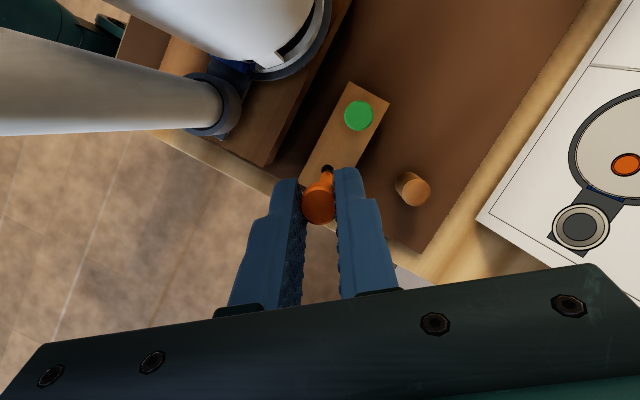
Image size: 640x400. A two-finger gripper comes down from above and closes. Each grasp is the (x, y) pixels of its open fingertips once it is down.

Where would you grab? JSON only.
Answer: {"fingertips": [[388, 204], [429, 165]]}

